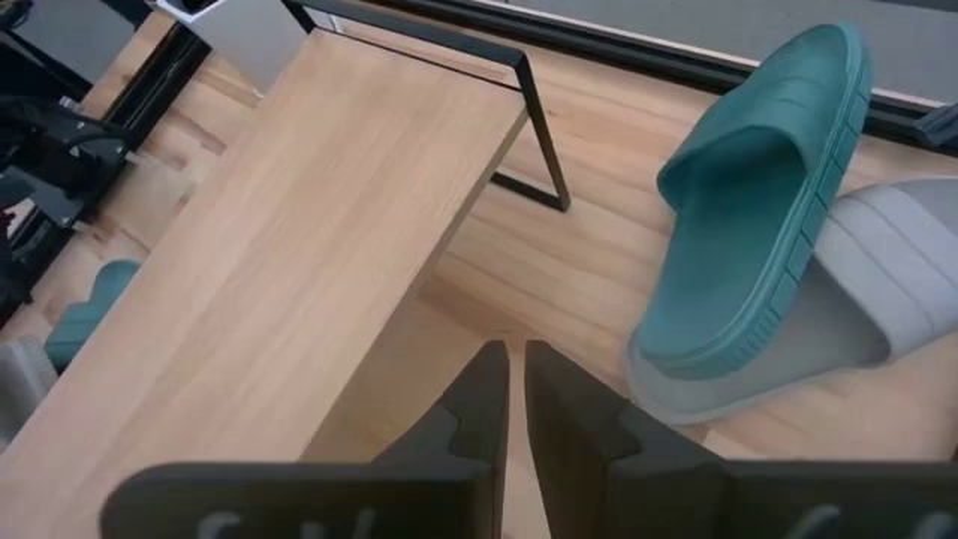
What would the coordinates of the black frame bar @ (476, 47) be in the camera's reference frame (x right, y down, z forward), in mm? -> 0, -122, 262
